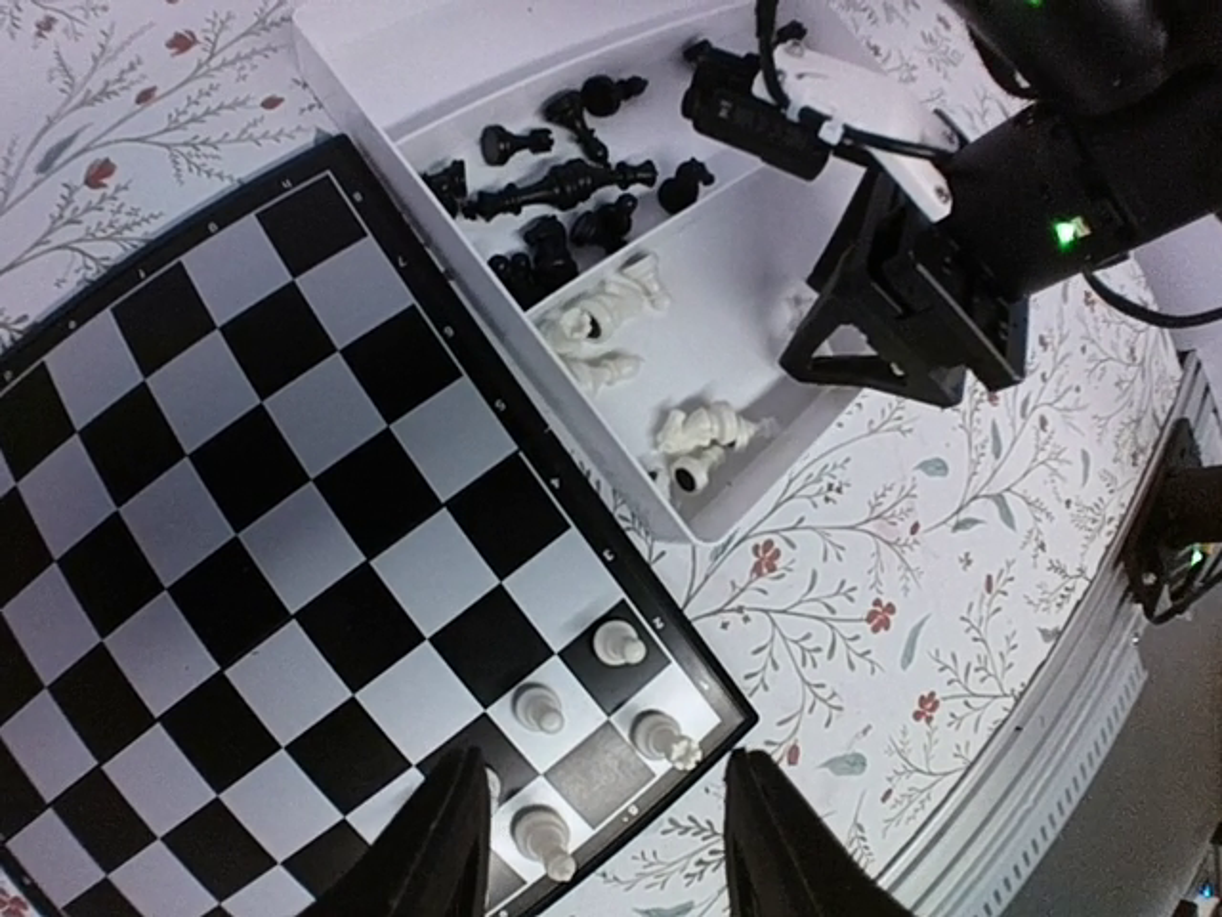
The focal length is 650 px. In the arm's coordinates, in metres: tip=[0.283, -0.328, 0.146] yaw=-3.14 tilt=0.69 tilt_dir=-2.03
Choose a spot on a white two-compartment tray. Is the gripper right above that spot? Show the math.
White two-compartment tray: pixel (413, 77)
Spot straight below the gripper: (482, 660)
Offset right in the image ≈ -0.040 m
Offset up in the image ≈ 0.233 m
Image right, in the arm's axes = (cos(yaw), sin(yaw)) = (cos(-3.14), sin(-3.14)) = (-1.000, -0.002)
Image up, in the arm's axes = (-sin(yaw), cos(yaw)) = (0.002, -1.000)
Move = offset right * image right + offset up * image up = -0.040 * (-1.000, -0.002) + 0.233 * (0.002, -1.000) = (0.040, -0.233) m
Target = tip + move = (0.283, -0.328) + (0.040, -0.233) = (0.323, -0.561) m
Distance to move = sqrt(0.040^2 + (-0.233)^2) = 0.236 m
Lined up (within 0.02 m)? 0.236 >= 0.02, so no
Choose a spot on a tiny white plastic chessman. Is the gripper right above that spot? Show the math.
Tiny white plastic chessman: pixel (541, 831)
Spot straight below the gripper: (482, 660)
Offset right in the image ≈ 0.018 m
Offset up in the image ≈ -0.061 m
Image right, in the arm's axes = (cos(yaw), sin(yaw)) = (cos(-3.14), sin(-3.14)) = (-1.000, -0.002)
Image up, in the arm's axes = (-sin(yaw), cos(yaw)) = (0.002, -1.000)
Move = offset right * image right + offset up * image up = 0.018 * (-1.000, -0.002) + (-0.061) * (0.002, -1.000) = (-0.018, 0.061) m
Target = tip + move = (0.283, -0.328) + (-0.018, 0.061) = (0.265, -0.267) m
Distance to move = sqrt((-0.018)^2 + 0.061^2) = 0.064 m
Lined up (within 0.02 m)? 0.064 >= 0.02, so no
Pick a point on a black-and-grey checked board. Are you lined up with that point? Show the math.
Black-and-grey checked board: pixel (298, 530)
Spot straight below the gripper: (482, 660)
Offset right in the image ≈ -0.061 m
Offset up in the image ≈ 0.041 m
Image right, in the arm's axes = (cos(yaw), sin(yaw)) = (cos(-3.14), sin(-3.14)) = (-1.000, -0.002)
Image up, in the arm's axes = (-sin(yaw), cos(yaw)) = (0.002, -1.000)
Move = offset right * image right + offset up * image up = -0.061 * (-1.000, -0.002) + 0.041 * (0.002, -1.000) = (0.061, -0.041) m
Target = tip + move = (0.283, -0.328) + (0.061, -0.041) = (0.344, -0.369) m
Distance to move = sqrt(0.061^2 + (-0.041)^2) = 0.073 m
Lined up (within 0.02 m)? 0.073 >= 0.02, so no
